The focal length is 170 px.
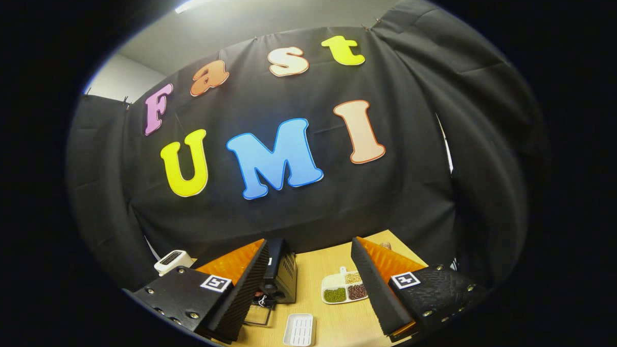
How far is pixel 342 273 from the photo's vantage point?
461 millimetres

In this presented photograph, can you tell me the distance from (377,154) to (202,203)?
829mm

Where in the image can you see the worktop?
(331,323)

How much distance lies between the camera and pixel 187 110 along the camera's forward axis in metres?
0.597

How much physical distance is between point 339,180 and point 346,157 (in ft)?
0.368

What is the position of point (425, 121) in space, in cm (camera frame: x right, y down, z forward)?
(54.6, -27.3, 59.0)

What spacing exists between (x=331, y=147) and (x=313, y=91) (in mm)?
295

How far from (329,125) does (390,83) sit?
42.3cm

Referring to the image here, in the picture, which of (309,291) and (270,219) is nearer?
(309,291)

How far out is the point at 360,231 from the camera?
2.216 feet

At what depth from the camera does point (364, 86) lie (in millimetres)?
637

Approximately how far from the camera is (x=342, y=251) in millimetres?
613

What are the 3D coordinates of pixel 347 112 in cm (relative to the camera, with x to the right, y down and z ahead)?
(16.6, -29.6, 64.3)

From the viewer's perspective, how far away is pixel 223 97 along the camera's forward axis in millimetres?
609

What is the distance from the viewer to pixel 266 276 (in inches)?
13.02

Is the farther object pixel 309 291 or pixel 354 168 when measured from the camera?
pixel 354 168

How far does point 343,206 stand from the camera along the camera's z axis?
66.6 centimetres
